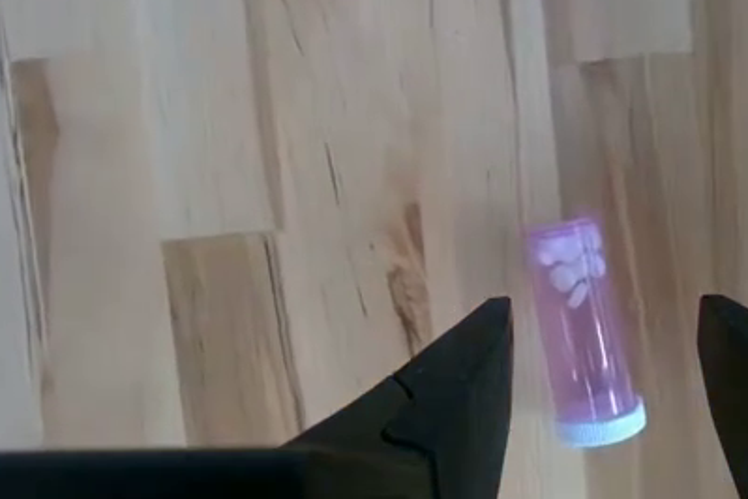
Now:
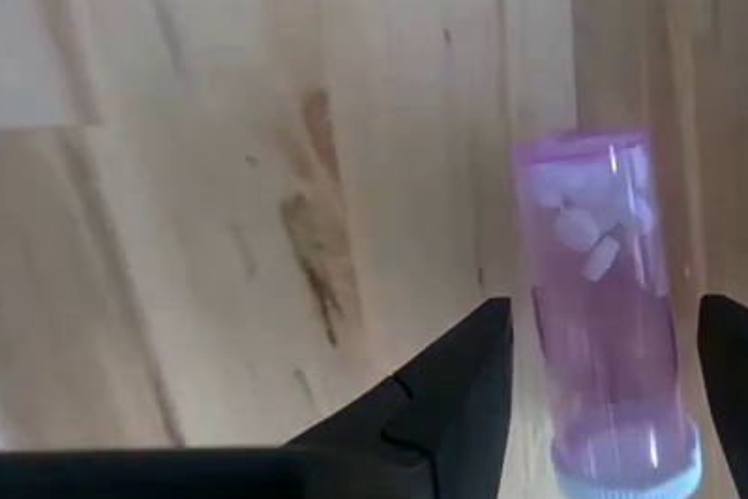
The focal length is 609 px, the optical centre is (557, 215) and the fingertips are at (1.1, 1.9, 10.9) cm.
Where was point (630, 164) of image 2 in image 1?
[588, 234]
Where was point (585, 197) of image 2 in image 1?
[567, 257]
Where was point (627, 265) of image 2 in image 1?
[593, 295]
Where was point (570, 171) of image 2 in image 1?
[557, 241]
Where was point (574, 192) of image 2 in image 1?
[560, 254]
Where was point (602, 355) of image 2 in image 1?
[582, 350]
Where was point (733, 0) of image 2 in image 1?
[643, 148]
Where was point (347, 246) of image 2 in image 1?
[426, 297]
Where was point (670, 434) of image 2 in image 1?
[627, 387]
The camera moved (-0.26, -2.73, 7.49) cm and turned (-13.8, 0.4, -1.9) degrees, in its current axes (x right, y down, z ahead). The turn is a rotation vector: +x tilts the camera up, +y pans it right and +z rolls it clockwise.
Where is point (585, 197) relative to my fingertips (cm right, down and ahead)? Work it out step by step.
Match in image 1: (567, 257)
Lens distortion: small
Without the rotation = (567, 257) rotated by (13.8, -0.4, 1.9) degrees = (564, 109)
Parallax in y = 109 - 197 = -88 px
Pixels from centre = 109 - 215 = -106 px
Depth = (focal length * move down - pixels from centre * move ahead) / parallax = (609 * (-2.73) - (-106) * 7.49) / (-88) = (-1662.57 - (-793.94)) / (-88) = -868.63 / (-88) = 9.9 cm
Right of the camera = (x - centre x) * depth / focal length = (585 - 557) * 9.9 / 609 = 0.5 cm
Down from the camera = (y - centre y) * depth / focal length = (197 - 215) * 9.9 / 609 = -0.3 cm
From the fingertips = (right, down, depth) - fingertips = (0.5, -0.3, 9.9) - (1.1, 1.9, 10.9) = (-0.6, -2.2, -1.0) cm
Between the fingers? no
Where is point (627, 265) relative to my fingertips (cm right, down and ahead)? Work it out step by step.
Match in image 1: (593, 295)
Lens distortion: small
Without the rotation = (593, 295) rotated by (13.8, -0.4, 1.9) degrees = (588, 149)
Parallax in y = 149 - 265 = -116 px
Pixels from centre = 149 - 215 = -66 px
Depth = (focal length * move down - pixels from centre * move ahead) / parallax = (609 * (-2.73) - (-66) * 7.49) / (-116) = (-1662.57 - (-494.34)) / (-116) = -1168.23 / (-116) = 10.1 cm
Right of the camera = (x - centre x) * depth / focal length = (627 - 557) * 10.1 / 609 = 1.2 cm
Down from the camera = (y - centre y) * depth / focal length = (265 - 215) * 10.1 / 609 = 0.8 cm
From the fingertips = (right, down, depth) - fingertips = (1.2, 0.8, 10.1) - (1.1, 1.9, 10.9) = (0.1, -1.1, -0.8) cm
Between the fingers? maybe
